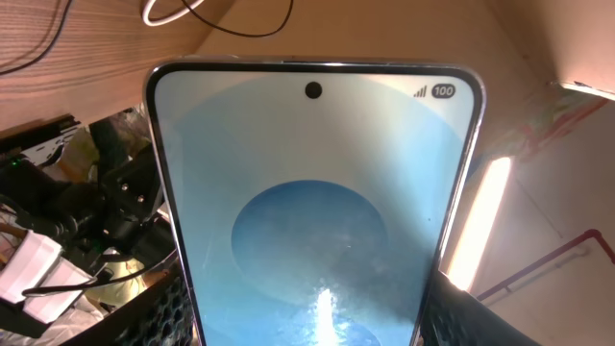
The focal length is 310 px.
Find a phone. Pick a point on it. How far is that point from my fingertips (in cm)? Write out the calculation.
Where the fingertips would meet: pixel (305, 284), depth ≈ 9.5 cm
Phone: pixel (312, 150), depth ≈ 6.6 cm
Ahead = object depth − fingertip depth = 6.6 − 9.5 = -2.9 cm
Right of the fingertips ≈ 0.2 cm
Down from the fingertips ≈ -3.9 cm
Total distance = √(ahead² + right² + down²) = √((-2.9)² + 0.2² + (-3.9)²) = 4.9 cm
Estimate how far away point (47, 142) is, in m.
0.485
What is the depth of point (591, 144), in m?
2.341
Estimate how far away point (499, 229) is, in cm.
265.6
